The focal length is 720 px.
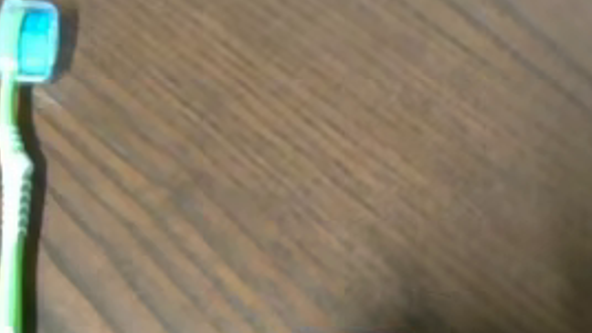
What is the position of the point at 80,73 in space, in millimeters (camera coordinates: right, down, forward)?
(-92, -40, 316)

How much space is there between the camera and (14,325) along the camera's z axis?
0.27m

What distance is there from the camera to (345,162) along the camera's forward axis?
0.29 m

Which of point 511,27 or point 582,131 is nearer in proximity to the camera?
point 582,131

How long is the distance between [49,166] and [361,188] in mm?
129

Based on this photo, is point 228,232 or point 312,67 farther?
point 312,67

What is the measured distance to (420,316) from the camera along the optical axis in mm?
260

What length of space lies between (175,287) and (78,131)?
82mm

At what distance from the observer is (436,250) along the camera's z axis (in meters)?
0.27

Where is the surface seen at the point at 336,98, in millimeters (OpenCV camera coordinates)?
(18, -28, 297)

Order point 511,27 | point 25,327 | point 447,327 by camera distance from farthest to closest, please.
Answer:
point 511,27, point 25,327, point 447,327

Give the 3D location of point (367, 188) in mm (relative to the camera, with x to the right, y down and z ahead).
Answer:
(29, 9, 281)

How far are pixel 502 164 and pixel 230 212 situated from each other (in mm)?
108

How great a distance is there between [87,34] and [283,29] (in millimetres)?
87

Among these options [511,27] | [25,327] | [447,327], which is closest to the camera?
[447,327]

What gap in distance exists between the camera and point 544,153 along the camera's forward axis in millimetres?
277

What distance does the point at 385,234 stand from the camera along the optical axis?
0.27 metres

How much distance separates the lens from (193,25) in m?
0.32

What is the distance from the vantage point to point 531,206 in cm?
27.0

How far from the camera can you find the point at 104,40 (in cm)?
32.1

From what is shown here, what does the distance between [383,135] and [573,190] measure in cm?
7.7

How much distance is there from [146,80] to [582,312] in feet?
0.65

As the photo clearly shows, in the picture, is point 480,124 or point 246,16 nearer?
point 480,124
